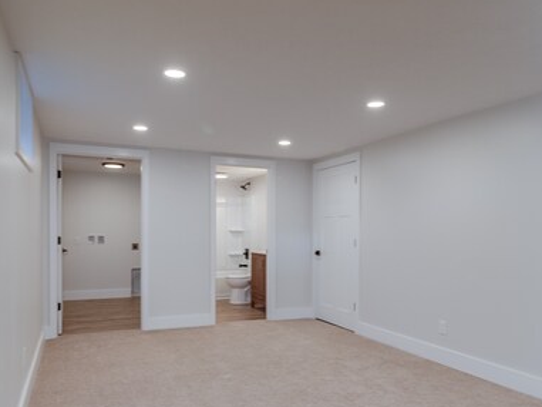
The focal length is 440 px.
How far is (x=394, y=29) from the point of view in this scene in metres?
2.46

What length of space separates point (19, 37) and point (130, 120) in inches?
69.8

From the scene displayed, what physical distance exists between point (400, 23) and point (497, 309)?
2.55m

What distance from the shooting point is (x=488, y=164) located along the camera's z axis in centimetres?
388

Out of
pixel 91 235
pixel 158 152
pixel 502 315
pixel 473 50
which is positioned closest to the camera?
pixel 473 50

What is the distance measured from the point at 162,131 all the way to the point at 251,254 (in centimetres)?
365

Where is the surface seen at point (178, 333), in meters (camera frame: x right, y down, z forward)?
(-1.14, 1.61, 5.32)

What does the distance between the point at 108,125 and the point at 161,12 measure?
2.58m

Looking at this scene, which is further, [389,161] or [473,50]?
[389,161]

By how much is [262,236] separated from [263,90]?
4.84 m

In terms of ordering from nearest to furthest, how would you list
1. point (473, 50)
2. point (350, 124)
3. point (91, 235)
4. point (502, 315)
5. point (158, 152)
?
point (473, 50) < point (502, 315) < point (350, 124) < point (158, 152) < point (91, 235)

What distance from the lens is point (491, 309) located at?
147 inches

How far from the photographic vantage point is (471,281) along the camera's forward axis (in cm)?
394

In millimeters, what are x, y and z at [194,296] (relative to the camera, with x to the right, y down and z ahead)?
(-1020, 1244, 5776)

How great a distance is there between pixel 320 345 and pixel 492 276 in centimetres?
197

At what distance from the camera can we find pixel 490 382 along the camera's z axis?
144 inches

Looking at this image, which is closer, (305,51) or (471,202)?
(305,51)

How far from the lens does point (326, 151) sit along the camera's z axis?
5.91 meters

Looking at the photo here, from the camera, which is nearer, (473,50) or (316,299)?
(473,50)

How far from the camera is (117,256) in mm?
8464

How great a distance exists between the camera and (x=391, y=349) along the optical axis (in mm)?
4692

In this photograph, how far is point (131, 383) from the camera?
139 inches

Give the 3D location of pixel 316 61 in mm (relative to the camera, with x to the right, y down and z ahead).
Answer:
(288, -889, 2903)
